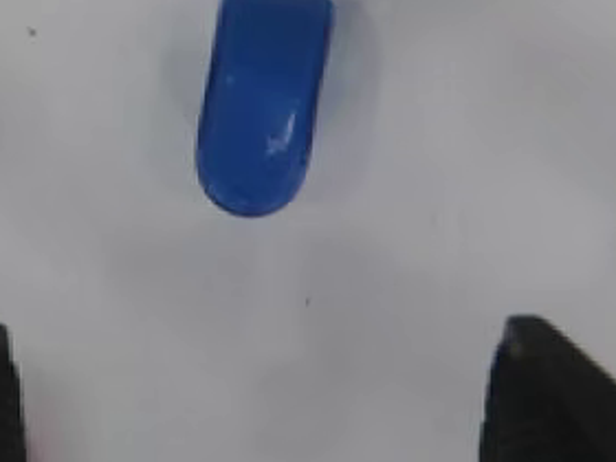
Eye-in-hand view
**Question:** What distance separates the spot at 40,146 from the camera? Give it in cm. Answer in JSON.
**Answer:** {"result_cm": 21.4}

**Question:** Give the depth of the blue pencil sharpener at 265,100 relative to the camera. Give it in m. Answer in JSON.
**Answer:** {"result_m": 0.175}

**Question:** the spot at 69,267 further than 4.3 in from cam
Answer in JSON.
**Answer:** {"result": true}

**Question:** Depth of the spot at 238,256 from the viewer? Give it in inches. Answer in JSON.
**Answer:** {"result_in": 8.7}

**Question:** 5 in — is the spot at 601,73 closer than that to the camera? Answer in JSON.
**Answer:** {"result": false}

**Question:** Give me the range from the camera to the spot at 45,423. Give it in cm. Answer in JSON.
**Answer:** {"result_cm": 23.3}

